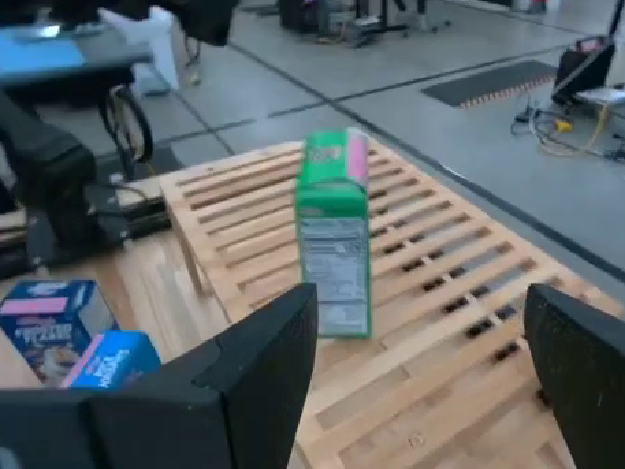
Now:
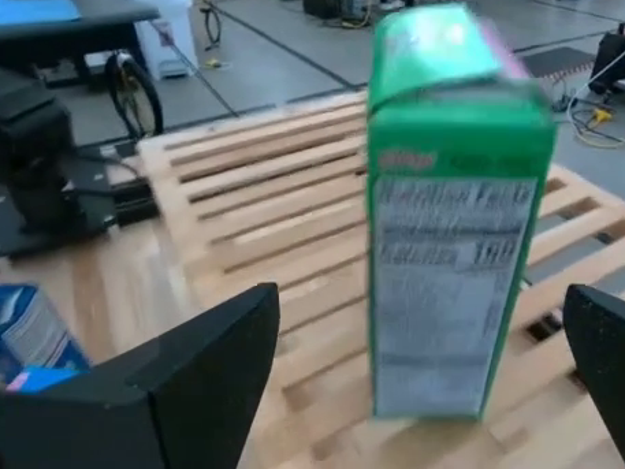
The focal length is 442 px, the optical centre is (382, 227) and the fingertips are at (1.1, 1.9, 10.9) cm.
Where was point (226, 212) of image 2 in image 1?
[225, 228]
